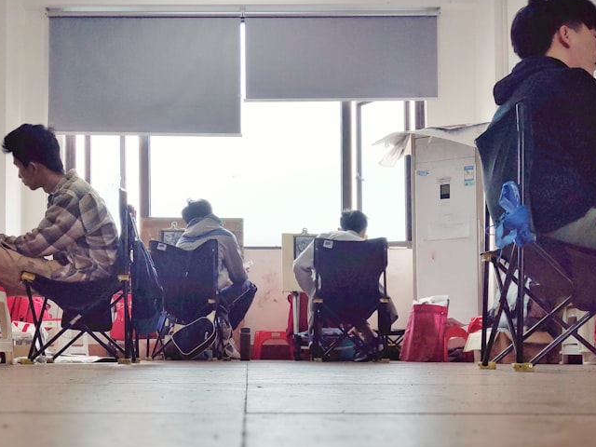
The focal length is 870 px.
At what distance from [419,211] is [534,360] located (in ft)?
13.9

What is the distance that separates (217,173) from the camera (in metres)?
7.71

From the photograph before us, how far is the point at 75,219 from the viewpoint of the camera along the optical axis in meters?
3.47

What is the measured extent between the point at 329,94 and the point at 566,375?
5.59 metres

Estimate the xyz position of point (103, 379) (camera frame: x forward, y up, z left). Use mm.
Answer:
(1828, -330, 411)

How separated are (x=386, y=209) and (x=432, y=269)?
41.7 inches

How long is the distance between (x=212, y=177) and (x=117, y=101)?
1063 mm

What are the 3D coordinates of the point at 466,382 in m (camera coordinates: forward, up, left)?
(1.77, -0.32, -0.34)

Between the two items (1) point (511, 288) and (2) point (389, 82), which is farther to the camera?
(2) point (389, 82)

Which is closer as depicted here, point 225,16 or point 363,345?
point 363,345

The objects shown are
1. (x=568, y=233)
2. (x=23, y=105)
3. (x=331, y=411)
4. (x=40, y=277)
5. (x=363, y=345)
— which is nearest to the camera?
(x=331, y=411)

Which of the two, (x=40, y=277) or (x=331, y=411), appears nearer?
(x=331, y=411)

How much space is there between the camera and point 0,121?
683 cm

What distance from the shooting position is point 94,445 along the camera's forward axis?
697mm

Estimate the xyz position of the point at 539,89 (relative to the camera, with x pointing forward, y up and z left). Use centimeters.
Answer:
(250, 38, -68)

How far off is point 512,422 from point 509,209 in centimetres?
157

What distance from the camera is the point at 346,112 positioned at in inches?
303

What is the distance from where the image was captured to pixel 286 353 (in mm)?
6850

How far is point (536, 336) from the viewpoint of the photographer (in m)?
4.28

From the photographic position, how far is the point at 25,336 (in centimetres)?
483

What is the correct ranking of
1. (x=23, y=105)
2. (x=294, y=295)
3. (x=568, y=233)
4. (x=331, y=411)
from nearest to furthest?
(x=331, y=411) → (x=568, y=233) → (x=294, y=295) → (x=23, y=105)

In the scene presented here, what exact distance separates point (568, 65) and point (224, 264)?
9.33ft

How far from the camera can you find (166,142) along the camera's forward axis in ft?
25.1
